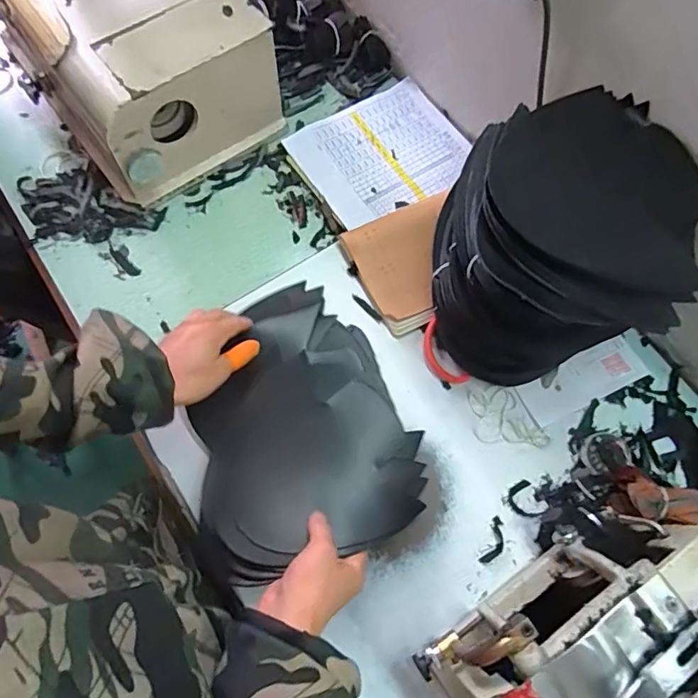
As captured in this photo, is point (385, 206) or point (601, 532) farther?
point (385, 206)

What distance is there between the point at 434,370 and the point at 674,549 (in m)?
0.273

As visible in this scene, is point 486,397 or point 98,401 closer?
point 98,401

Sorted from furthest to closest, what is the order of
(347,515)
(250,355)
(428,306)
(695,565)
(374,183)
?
1. (374,183)
2. (428,306)
3. (250,355)
4. (347,515)
5. (695,565)

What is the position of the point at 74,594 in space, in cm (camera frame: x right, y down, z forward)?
(-14.5, 13.0, 27.4)

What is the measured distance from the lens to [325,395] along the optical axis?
0.528m

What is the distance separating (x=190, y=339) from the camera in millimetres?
478

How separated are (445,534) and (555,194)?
1.116 feet

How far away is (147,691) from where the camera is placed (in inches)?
11.04

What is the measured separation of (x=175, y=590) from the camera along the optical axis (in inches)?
16.09

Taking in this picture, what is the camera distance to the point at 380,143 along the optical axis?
686 millimetres

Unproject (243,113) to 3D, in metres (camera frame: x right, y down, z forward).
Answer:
(-0.129, -0.290, 0.634)

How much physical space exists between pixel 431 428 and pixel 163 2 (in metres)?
0.553

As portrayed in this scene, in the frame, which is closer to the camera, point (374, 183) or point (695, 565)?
point (695, 565)

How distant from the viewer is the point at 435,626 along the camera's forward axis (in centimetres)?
49.6

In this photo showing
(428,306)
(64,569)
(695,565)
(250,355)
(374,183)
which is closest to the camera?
(64,569)

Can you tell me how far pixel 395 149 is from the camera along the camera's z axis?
2.255 feet

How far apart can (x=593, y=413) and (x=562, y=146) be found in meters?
0.294

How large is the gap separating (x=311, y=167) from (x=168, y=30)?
0.215m

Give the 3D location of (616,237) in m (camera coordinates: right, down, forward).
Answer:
(0.216, -0.089, 0.416)

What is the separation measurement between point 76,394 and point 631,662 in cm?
45.8

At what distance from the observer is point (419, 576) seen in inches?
20.27

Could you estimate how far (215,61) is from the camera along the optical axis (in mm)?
554
